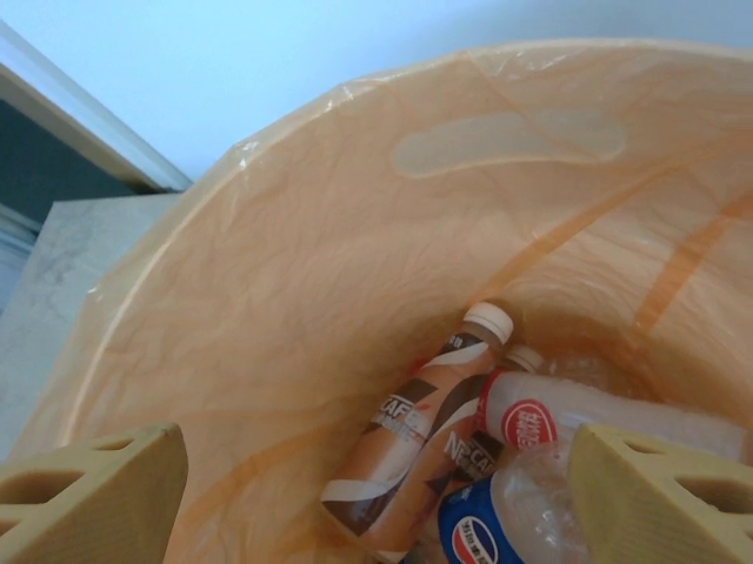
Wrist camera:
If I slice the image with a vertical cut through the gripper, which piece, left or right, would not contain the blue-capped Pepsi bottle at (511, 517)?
left
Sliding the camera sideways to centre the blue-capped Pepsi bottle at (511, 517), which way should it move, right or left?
right
